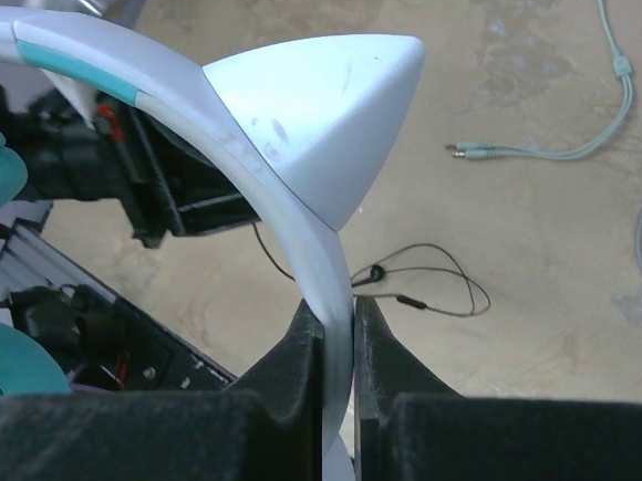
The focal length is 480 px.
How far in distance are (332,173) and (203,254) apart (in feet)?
1.71

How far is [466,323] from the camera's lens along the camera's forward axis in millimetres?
450

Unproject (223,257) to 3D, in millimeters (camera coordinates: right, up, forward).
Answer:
(-119, -21, 593)

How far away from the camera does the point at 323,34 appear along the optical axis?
1.932 ft

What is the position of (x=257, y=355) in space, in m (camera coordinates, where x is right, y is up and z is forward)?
(-0.072, -0.131, 0.547)

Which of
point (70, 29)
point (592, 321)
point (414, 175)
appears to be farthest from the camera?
point (414, 175)

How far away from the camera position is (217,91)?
4.19 inches

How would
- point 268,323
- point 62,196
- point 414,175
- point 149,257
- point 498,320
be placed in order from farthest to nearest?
point 149,257
point 268,323
point 414,175
point 498,320
point 62,196

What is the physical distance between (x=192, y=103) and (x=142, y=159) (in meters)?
0.19

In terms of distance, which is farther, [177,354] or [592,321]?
[177,354]

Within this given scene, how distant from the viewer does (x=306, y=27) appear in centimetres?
60.3

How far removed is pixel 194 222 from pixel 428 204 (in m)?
0.26

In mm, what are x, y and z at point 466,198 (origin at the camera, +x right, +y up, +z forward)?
(145, 42, 472)

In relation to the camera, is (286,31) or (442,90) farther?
(286,31)

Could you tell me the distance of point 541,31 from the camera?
47.0 centimetres

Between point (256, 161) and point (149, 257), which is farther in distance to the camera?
point (149, 257)

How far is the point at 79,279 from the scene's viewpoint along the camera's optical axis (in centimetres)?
69.7

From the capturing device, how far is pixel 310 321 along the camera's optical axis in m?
0.12

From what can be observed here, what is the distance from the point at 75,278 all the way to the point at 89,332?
6.22 inches

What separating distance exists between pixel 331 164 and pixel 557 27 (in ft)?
1.52

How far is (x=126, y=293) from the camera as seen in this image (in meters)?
0.66

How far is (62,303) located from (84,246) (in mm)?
181

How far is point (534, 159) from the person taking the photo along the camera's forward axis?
1.477 feet
